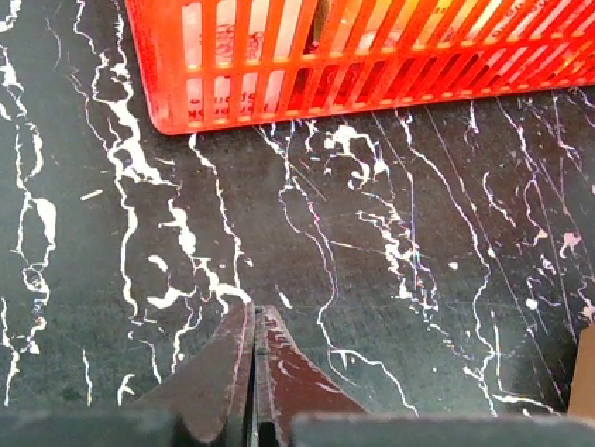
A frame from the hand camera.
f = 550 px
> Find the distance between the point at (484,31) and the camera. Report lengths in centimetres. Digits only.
30.0
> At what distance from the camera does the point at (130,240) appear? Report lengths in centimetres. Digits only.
28.7
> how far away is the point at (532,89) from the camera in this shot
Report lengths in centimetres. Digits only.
38.0
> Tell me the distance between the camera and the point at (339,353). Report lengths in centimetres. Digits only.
28.2
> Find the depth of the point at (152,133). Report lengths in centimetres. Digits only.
32.1
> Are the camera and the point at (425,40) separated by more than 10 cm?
Yep.
